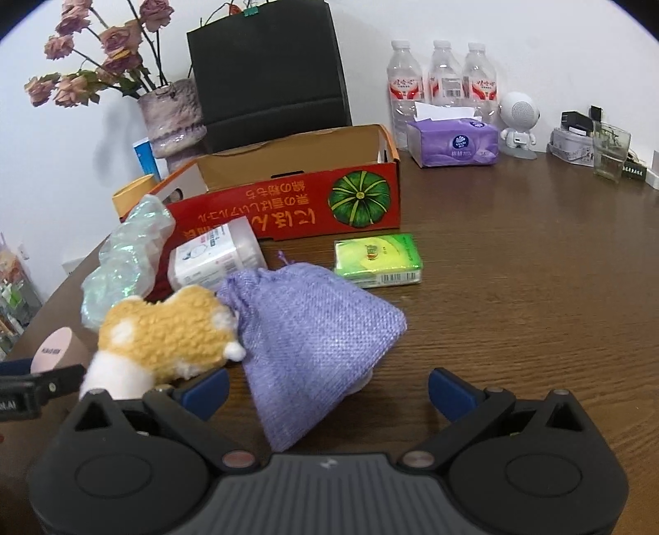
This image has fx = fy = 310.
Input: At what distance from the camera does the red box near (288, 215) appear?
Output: 11.5 inches
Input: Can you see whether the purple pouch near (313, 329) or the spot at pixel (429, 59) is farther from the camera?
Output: the spot at pixel (429, 59)
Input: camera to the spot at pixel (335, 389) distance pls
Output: 5.4 inches
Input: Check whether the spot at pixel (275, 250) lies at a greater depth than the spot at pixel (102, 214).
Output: no
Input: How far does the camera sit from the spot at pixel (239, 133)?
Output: 18.4 inches
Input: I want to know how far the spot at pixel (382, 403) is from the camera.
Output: 6.4 inches
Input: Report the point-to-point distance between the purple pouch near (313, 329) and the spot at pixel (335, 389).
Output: 1.3 inches
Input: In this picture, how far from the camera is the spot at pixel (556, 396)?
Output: 2.8 inches
